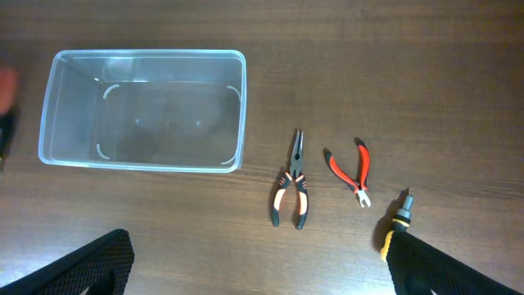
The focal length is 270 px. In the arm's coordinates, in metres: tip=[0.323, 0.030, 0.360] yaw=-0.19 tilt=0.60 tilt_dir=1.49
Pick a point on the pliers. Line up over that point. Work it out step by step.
Pliers: pixel (293, 175)
Spot straight below the gripper: (276, 202)
Offset right in the image ≈ 0.030 m
Offset up in the image ≈ 0.045 m
Image right, in the arm's axes = (cos(yaw), sin(yaw)) = (cos(-0.19), sin(-0.19)) = (0.982, -0.189)
Image up, in the arm's axes = (-sin(yaw), cos(yaw)) = (0.189, 0.982)
Move = offset right × image right + offset up × image up = 0.030 × (0.982, -0.189) + 0.045 × (0.189, 0.982) = (0.038, 0.039) m
Target = tip + move = (0.323, 0.030) + (0.038, 0.039) = (0.361, 0.069) m
Length of the move = √(0.038² + 0.039²) = 0.054 m
Lined up before moving (within 0.02 m)? 0.054 ≥ 0.02, so no
